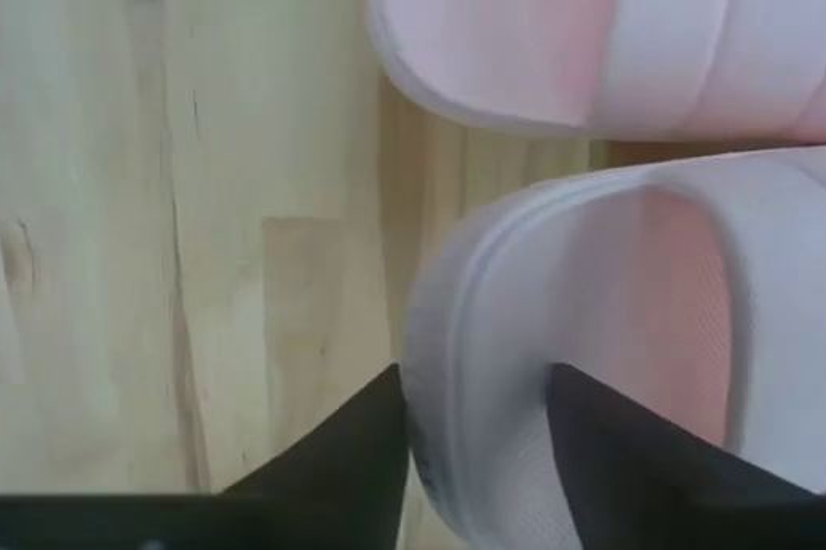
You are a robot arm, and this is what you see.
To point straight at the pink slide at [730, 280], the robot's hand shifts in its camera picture up.
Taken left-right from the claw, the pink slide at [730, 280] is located 2.1 inches to the right.
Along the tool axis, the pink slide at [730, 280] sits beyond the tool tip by 0.4 inches.
